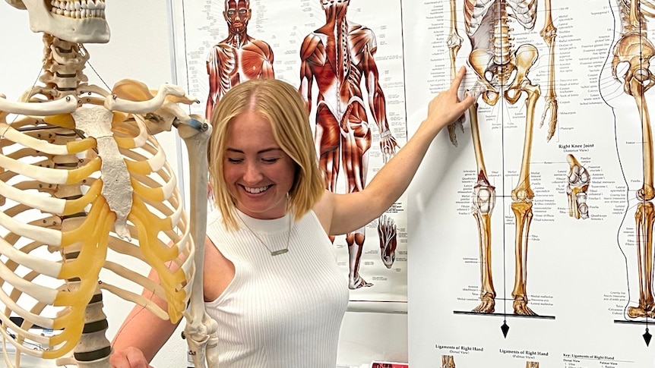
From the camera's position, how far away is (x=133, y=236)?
77 cm

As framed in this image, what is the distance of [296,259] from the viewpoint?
44.9 inches

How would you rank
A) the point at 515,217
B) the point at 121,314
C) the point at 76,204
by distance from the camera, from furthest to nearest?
the point at 121,314 → the point at 515,217 → the point at 76,204

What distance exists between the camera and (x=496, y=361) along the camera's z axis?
4.22 feet

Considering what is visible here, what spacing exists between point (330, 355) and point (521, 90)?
2.14 feet

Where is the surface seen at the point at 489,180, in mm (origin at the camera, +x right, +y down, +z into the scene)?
(339, -8, 1284)

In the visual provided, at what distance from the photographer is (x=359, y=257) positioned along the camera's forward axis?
1.43m

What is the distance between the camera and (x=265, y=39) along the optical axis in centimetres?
145

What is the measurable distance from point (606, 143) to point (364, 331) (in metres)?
0.67

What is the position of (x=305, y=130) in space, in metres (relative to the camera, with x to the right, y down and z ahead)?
(-0.04, -0.09, 1.09)

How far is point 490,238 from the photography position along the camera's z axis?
50.6 inches

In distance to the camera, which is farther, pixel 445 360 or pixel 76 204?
pixel 445 360

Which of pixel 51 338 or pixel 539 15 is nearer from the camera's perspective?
pixel 51 338

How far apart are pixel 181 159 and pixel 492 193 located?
769 mm

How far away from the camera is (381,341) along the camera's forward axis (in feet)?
4.68

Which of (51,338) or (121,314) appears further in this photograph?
(121,314)

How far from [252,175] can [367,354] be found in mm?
624

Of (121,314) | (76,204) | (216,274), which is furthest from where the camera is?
(121,314)

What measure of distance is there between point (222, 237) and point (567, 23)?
2.57 feet

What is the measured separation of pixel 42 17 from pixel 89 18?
6 centimetres

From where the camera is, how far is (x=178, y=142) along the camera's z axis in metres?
1.57

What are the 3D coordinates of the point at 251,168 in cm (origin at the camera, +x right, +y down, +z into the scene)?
(-13, -3, 103)

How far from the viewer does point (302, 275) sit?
1.12 metres
